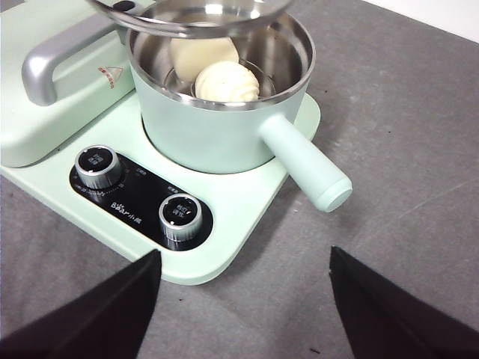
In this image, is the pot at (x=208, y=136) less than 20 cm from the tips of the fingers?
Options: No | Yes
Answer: Yes
